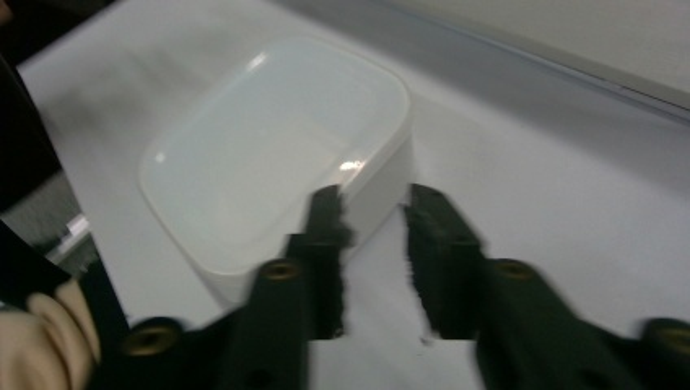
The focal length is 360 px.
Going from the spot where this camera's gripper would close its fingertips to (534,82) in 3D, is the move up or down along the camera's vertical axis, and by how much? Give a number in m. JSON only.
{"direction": "up", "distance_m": 0.077}

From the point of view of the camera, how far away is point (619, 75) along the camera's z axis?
0.639 feet

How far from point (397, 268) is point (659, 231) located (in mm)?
123

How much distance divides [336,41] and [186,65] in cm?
14.6

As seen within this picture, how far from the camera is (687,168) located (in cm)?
17.2

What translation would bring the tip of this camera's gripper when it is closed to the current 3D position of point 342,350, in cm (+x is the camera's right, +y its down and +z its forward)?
(-1.0, 7.2, 6.4)

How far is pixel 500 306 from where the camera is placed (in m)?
0.063

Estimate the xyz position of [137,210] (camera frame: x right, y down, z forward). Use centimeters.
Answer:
(-15.2, 1.2, 25.8)

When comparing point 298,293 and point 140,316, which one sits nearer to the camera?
point 298,293

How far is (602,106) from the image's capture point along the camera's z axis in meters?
0.199

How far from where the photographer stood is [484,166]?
0.202 metres

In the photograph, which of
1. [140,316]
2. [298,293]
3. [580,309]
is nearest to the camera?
[298,293]

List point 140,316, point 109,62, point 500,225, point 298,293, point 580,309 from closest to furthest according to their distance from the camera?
point 298,293
point 580,309
point 500,225
point 140,316
point 109,62

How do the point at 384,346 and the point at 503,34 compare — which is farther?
the point at 503,34

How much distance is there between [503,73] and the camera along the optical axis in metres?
0.228

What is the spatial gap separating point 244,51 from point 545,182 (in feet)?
0.864

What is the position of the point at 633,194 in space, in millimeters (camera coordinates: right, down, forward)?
(143, 0, 173)

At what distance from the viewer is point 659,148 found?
180mm

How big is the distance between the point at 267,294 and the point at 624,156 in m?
0.204

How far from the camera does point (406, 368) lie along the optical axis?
0.543ft

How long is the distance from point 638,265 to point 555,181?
5.3cm

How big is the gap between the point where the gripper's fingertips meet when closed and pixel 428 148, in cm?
11.9

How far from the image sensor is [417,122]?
0.752ft

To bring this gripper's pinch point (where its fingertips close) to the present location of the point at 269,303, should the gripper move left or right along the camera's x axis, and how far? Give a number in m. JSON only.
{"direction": "left", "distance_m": 0.022}

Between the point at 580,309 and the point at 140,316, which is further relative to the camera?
the point at 140,316

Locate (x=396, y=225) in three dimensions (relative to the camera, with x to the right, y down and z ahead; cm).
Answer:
(2.9, 1.7, 20.0)
